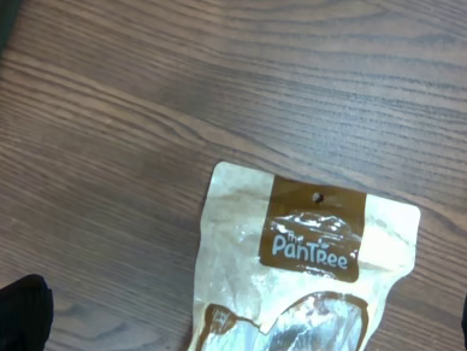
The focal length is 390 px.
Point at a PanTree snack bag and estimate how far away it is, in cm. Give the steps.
Pixel: (307, 245)
Opposite edges: (196, 268), (387, 296)
Size in the image = √((387 - 196)² + (296 - 268)²) = 193 px
Physical size ≈ 13.9 cm
Distance from the camera = focal length · physical size / size in the image = 390 · 13.9 / 193 = 28.1 cm
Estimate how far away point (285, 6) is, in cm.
28.5
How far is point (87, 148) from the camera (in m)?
0.288
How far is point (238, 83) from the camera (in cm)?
28.7
